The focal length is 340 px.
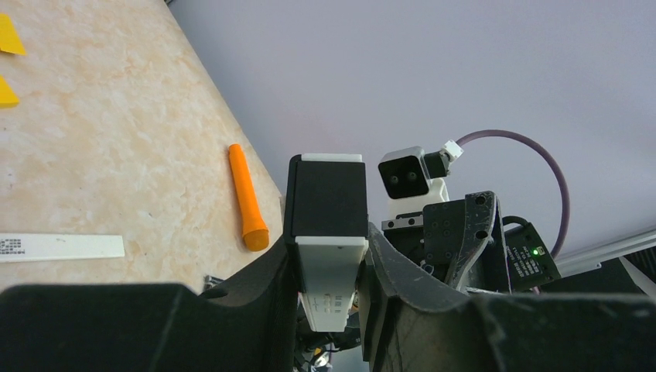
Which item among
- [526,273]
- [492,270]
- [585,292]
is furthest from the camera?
[526,273]

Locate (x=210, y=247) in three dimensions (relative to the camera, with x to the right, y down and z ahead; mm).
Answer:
(-203, 102, 551)

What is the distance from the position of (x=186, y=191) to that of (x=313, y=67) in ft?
1.370

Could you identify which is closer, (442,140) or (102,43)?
(102,43)

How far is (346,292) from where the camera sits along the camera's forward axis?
0.126 meters

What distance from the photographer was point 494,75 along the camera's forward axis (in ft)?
2.362

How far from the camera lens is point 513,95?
727mm

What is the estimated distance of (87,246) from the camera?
0.378 metres

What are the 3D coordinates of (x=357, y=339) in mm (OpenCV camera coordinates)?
(41, 264, 576)

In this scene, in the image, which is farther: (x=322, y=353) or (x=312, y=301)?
(x=322, y=353)

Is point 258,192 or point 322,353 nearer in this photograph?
point 322,353

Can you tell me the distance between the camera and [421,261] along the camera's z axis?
275 millimetres

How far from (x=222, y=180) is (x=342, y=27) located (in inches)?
16.85

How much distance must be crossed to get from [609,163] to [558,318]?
0.926 m

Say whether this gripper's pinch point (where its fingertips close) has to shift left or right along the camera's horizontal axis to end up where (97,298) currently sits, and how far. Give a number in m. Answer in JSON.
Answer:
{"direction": "left", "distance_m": 0.023}

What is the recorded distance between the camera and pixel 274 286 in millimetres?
81

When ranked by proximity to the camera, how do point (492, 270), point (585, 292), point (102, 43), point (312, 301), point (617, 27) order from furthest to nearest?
point (617, 27) → point (102, 43) → point (492, 270) → point (312, 301) → point (585, 292)

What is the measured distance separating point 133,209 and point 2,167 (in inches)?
5.54

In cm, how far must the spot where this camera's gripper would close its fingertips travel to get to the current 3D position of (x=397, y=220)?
17.0

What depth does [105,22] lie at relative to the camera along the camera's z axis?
557 mm

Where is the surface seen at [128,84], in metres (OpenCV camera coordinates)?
(-0.336, -0.165, 0.540)

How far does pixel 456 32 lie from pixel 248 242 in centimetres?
60.7

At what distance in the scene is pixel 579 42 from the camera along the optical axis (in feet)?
2.205

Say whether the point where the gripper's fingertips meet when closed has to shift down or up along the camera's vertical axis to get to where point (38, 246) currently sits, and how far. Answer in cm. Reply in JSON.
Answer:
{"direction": "down", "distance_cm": 4.2}

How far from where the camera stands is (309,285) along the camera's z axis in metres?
0.119

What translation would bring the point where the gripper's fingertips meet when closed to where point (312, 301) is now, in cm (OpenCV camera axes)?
(-0.9, 2.8, -1.3)

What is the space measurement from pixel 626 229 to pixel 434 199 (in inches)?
30.38
